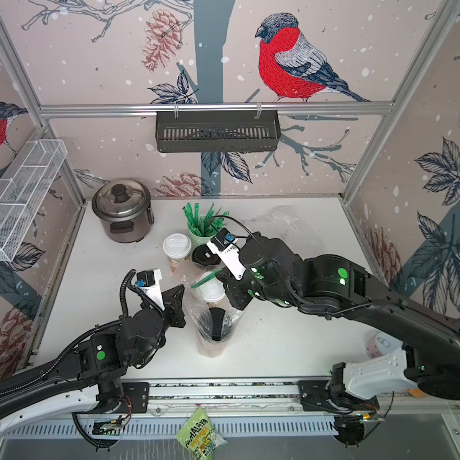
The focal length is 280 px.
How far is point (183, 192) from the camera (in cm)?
126.7
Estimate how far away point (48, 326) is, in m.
0.891
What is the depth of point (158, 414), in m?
0.729
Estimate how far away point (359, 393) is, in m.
0.608
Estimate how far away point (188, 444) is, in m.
0.678
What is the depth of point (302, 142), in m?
1.085
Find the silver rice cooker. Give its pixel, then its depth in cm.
(124, 213), 94.5 cm
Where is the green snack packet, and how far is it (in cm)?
(197, 434), 69.2 cm
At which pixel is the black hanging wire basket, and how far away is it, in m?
(178, 131), 0.961 m
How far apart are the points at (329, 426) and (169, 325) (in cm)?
50.4
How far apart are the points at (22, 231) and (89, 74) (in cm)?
54.2
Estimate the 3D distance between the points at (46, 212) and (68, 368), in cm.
69.7
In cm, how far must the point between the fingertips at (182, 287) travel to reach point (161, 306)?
9.9
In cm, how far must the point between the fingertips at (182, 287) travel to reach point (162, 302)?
10.7
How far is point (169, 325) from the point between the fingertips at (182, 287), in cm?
11.5
